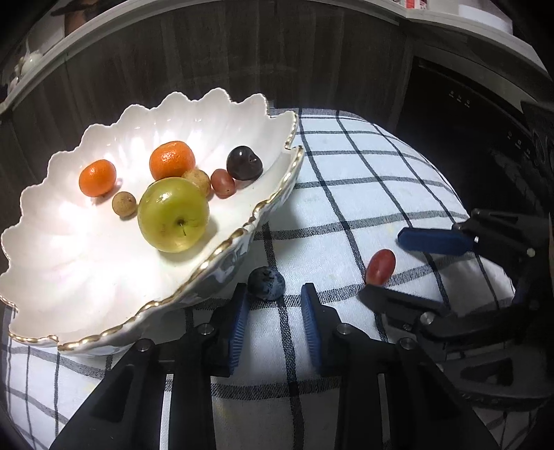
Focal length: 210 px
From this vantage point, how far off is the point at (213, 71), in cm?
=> 39.6 centimeters
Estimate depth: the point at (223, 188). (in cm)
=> 16.2 centimeters
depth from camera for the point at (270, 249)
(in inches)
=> 5.8 inches
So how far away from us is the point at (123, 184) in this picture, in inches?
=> 7.3 inches
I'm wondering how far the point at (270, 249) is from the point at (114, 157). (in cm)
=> 22.7 centimeters
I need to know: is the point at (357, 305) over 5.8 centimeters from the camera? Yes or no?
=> yes
